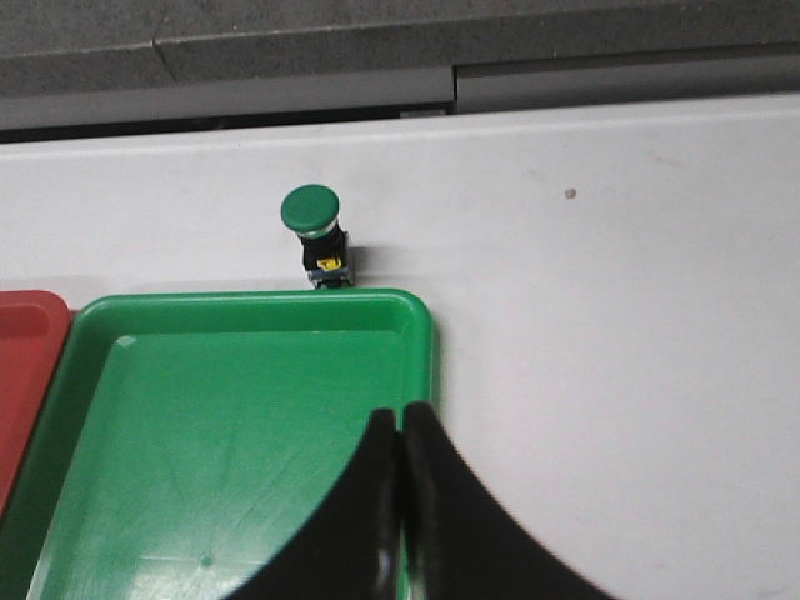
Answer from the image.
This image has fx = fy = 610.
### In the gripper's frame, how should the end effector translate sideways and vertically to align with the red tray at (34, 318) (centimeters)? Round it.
Left 26 cm / down 11 cm.

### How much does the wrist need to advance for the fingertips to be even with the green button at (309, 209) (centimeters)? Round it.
About 28 cm.

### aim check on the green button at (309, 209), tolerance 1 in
Nope.

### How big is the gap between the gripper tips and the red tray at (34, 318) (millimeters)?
About 416 mm.

